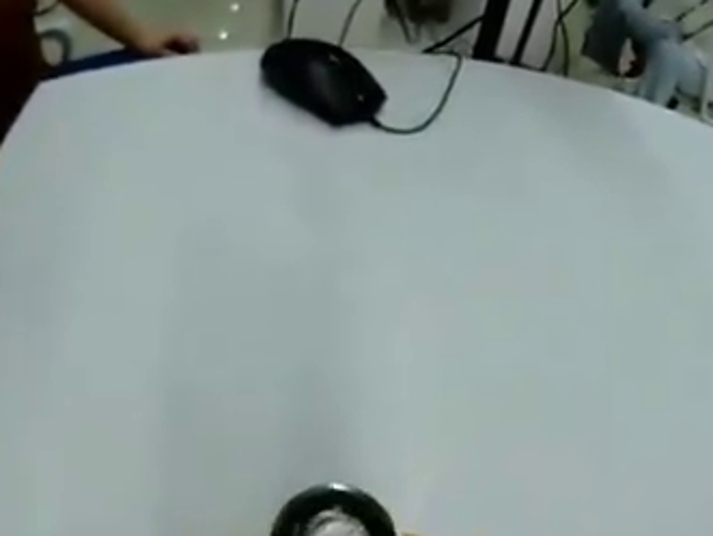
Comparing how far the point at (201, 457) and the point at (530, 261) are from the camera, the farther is the point at (530, 261).
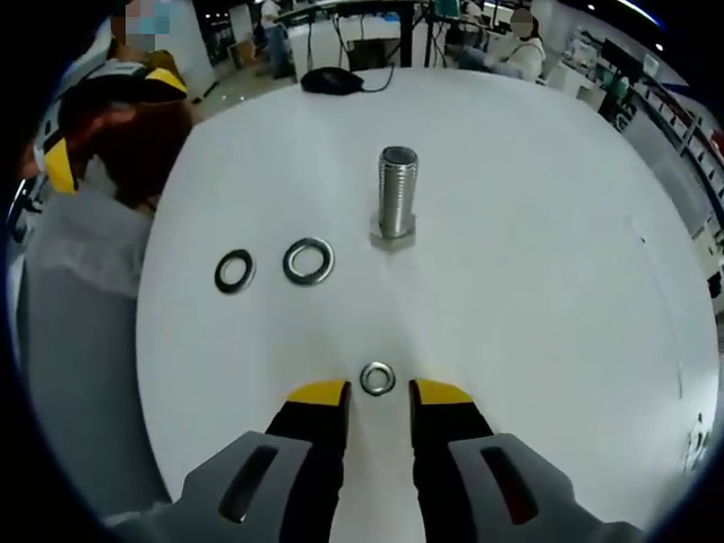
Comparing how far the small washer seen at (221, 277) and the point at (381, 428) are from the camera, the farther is the small washer seen at (221, 277).
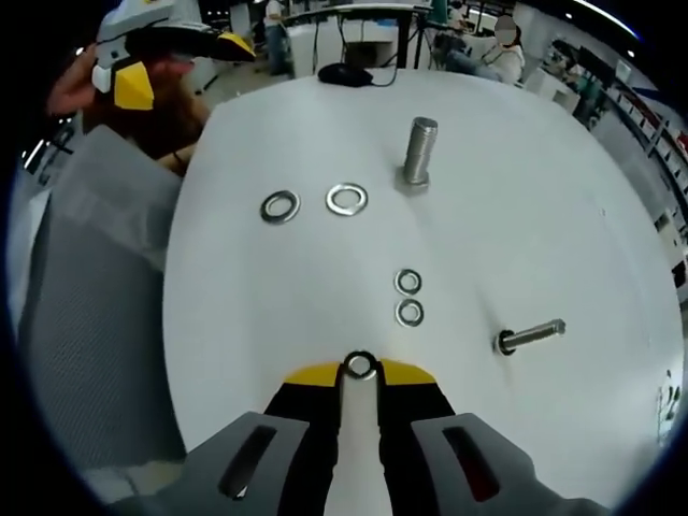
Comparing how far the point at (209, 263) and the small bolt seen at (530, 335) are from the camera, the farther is the point at (209, 263).
